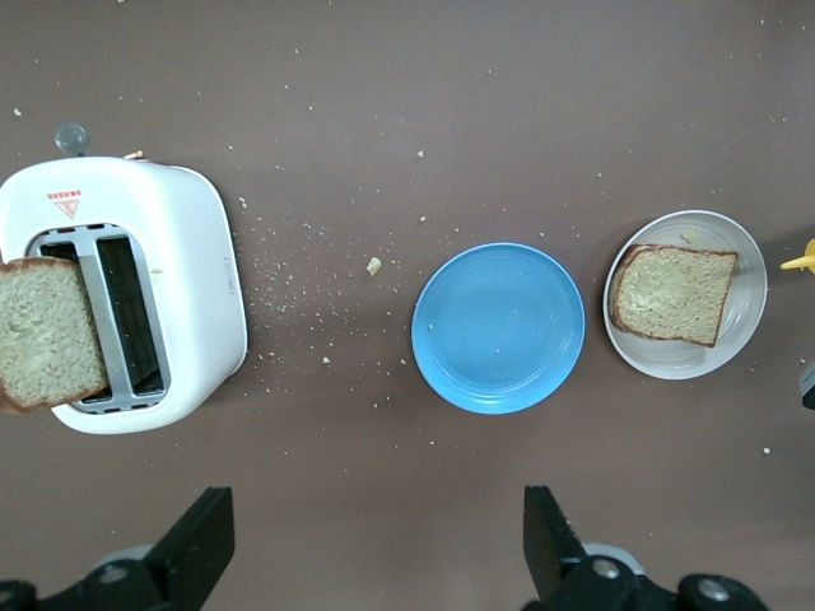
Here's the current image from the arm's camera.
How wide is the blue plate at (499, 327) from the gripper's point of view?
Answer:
approx. 198 millimeters
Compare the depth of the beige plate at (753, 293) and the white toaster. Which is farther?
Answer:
the beige plate
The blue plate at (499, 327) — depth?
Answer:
approx. 573 millimeters
